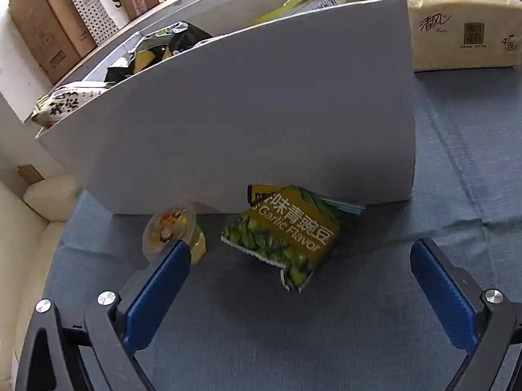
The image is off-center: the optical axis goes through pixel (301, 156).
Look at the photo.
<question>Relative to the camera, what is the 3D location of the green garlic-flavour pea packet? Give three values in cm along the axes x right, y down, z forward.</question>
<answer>(-0.4, 3.3, 13.2)</answer>
